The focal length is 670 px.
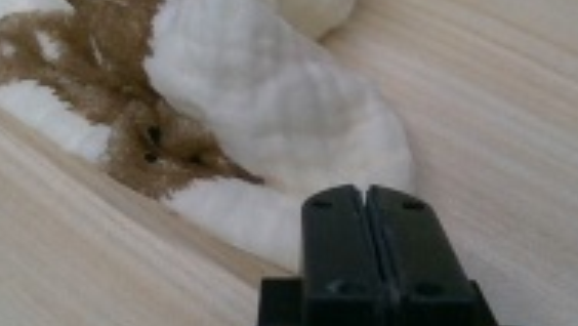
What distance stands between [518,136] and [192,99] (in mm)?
67

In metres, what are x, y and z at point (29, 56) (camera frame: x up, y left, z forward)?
(0.023, 0.056, 0.147)

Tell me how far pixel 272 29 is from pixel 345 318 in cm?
7.1

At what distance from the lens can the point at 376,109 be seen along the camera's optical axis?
0.13 meters

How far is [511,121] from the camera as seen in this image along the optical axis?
141 mm

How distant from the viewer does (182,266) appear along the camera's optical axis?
0.420 ft

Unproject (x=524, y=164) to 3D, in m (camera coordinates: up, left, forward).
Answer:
(0.000, -0.048, 0.135)

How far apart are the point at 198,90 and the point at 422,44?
0.06 metres

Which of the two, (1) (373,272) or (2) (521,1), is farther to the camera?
(2) (521,1)

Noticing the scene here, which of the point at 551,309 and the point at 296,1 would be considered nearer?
the point at 551,309

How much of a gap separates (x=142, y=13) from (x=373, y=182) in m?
0.06

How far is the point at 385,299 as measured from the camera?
0.08m

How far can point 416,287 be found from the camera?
78 millimetres

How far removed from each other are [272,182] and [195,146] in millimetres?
16

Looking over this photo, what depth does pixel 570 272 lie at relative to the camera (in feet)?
0.40

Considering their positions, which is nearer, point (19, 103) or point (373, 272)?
point (373, 272)

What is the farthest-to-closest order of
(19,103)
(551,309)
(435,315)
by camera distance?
1. (19,103)
2. (551,309)
3. (435,315)

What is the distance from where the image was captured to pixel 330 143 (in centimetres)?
12.7

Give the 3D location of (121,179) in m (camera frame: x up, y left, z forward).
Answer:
(-0.003, 0.033, 0.132)

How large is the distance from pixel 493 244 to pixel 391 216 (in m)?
0.04

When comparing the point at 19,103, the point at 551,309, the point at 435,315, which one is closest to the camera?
the point at 435,315

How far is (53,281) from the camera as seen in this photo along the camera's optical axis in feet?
0.42

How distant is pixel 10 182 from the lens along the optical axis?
0.14 meters
